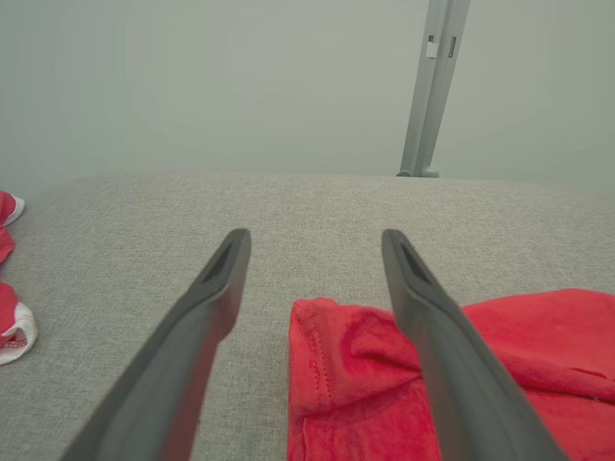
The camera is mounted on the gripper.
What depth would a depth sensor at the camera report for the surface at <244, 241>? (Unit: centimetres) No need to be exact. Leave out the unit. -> 10
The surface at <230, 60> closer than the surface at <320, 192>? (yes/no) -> no
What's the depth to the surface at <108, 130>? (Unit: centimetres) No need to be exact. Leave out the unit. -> 68
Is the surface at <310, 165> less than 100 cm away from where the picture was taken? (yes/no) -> yes
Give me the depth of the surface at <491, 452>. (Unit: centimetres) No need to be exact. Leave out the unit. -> 5
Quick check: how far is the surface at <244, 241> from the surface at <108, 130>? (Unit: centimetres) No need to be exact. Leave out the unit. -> 74
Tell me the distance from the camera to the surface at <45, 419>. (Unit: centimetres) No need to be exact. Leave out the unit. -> 17
